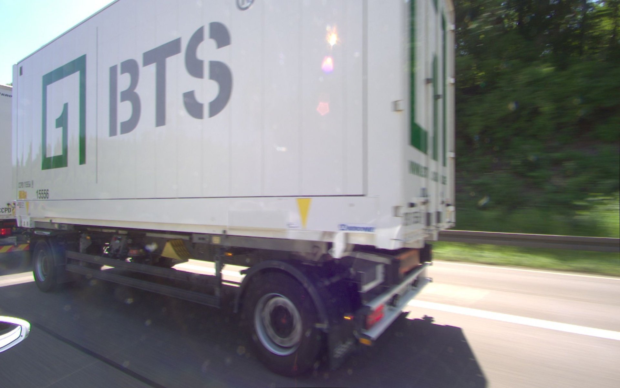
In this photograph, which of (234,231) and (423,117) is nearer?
(423,117)

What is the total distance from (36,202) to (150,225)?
3230 millimetres

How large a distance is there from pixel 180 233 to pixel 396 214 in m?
2.51

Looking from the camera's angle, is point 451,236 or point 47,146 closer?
point 451,236

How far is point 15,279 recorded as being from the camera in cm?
638

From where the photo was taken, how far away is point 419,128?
2125 mm

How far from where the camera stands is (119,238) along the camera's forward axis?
15.0 ft

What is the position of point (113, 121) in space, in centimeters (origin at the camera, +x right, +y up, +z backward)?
(-256, 99, -412)

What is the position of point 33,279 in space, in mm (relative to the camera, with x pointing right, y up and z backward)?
(-5475, -1513, -6277)

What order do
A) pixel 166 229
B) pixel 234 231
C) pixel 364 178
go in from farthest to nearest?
pixel 166 229 → pixel 234 231 → pixel 364 178

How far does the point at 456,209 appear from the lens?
197 centimetres

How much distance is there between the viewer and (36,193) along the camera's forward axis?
5.43m

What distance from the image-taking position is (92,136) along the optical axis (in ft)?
14.4

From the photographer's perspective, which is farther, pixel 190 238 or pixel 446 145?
pixel 190 238

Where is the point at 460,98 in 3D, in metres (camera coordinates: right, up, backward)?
(0.94, 0.61, -1.98)

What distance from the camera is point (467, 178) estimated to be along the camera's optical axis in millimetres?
1943

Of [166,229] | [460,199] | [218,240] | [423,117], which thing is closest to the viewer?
[460,199]

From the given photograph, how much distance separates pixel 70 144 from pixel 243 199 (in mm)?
3631

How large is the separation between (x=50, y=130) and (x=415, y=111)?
5813 mm

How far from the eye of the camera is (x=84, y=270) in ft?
15.9

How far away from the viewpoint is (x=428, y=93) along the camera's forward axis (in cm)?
209

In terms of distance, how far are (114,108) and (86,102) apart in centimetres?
75

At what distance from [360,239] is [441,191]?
0.64 metres
